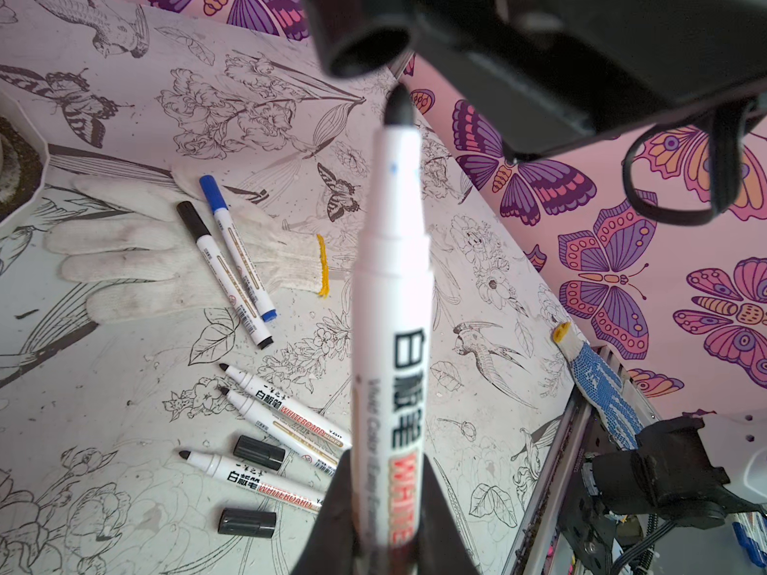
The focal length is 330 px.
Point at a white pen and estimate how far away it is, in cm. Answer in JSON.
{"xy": [243, 307], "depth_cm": 27.5}
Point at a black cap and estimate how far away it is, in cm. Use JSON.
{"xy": [243, 523], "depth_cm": 21.3}
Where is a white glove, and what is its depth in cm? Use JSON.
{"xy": [139, 246], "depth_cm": 25.8}
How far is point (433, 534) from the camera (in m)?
0.063
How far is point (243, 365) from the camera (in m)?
0.269
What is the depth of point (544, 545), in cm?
34.7
